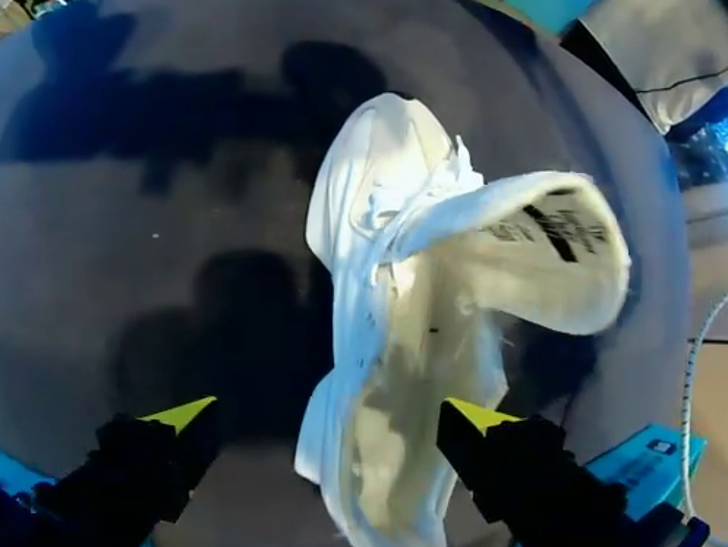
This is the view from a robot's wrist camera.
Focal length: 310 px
**How far into the scene is the surface at 144,279, counting from the camera? Use a full sentence.**
Looking through the camera, the surface at 144,279 is about 0.18 m away.

**Less than 0.12 m between the lens and the surface at 468,82?**
No

**need distance the surface at 144,279 to the surface at 468,82
Use a full sentence.**
A straight line from the surface at 144,279 to the surface at 468,82 would be 0.35 m long.

**From where the camera stands, is the surface at 211,242 or the surface at 469,134 closer? Use a full sentence.**
Measured from the camera, the closer of the surface at 211,242 and the surface at 469,134 is the surface at 211,242.

